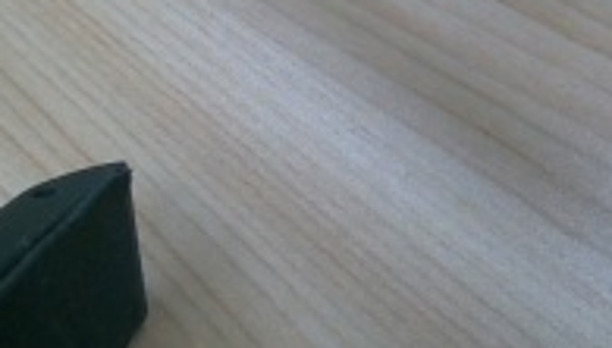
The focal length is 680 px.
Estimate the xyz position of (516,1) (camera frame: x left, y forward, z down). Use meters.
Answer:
(-0.037, 0.114, -0.030)

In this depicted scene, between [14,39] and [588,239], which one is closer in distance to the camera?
[588,239]

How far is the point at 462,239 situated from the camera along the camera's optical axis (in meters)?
0.098

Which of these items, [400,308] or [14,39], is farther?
[14,39]

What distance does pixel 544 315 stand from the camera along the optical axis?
92mm

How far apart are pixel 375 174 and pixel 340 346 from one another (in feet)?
0.086

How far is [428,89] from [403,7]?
17mm

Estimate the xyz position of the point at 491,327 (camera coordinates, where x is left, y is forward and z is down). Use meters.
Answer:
(-0.026, 0.093, 0.021)

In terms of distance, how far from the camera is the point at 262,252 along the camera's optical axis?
102mm

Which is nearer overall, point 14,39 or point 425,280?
point 425,280

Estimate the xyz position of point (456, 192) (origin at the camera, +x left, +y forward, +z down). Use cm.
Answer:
(-2.3, 10.1, 0.3)

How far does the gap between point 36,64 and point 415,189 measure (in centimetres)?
6.8

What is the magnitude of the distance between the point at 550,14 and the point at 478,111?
0.024 m

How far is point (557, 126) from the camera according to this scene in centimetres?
10.3

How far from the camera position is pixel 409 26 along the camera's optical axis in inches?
4.52

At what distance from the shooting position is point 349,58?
11.4cm

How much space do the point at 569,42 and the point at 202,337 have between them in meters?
0.074

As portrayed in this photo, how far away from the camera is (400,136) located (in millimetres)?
107

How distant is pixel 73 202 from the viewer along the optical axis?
0.075m

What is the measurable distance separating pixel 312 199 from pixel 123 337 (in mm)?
33

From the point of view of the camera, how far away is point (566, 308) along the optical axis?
92mm
